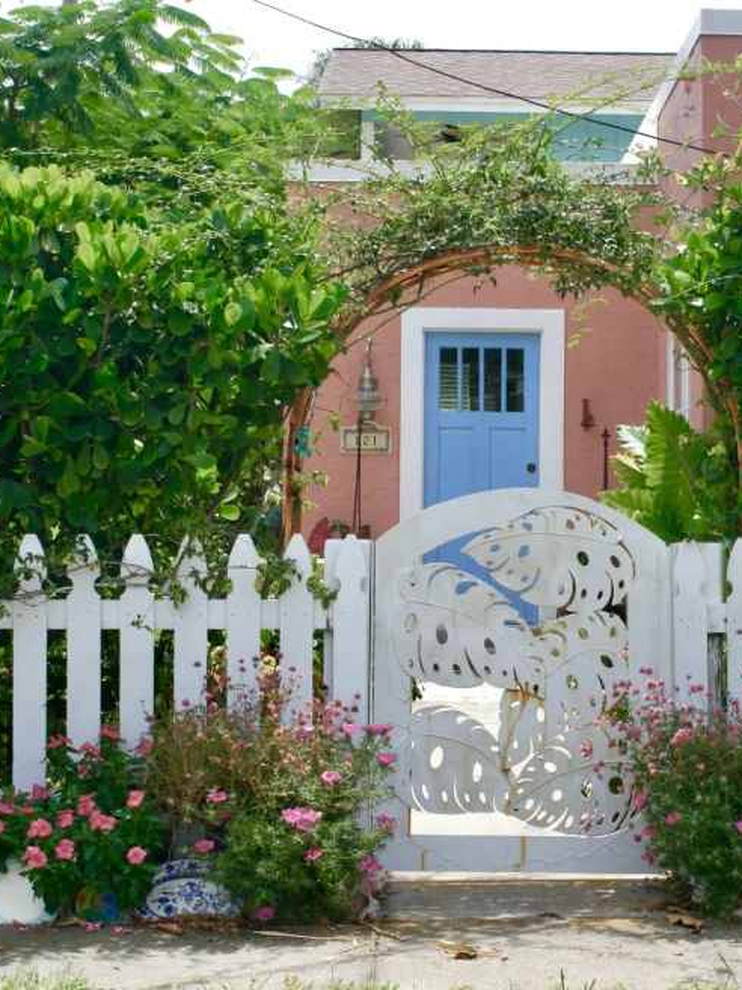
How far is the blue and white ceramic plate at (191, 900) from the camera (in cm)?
440.6
